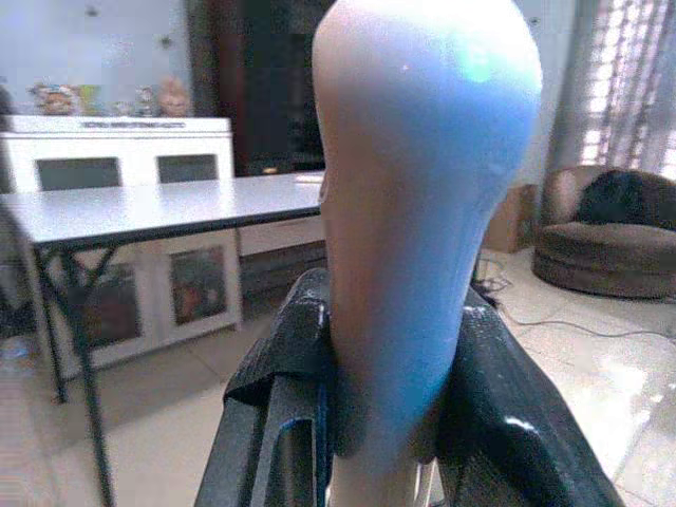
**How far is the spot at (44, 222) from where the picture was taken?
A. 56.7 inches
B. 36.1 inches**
B

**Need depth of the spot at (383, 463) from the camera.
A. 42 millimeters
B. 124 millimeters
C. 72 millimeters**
C

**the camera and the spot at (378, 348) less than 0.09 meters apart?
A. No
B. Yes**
B

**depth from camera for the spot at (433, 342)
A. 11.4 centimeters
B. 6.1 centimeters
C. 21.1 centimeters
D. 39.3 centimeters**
B

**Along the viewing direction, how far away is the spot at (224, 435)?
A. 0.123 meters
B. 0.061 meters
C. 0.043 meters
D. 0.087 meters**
B

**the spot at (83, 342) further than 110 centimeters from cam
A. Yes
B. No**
B

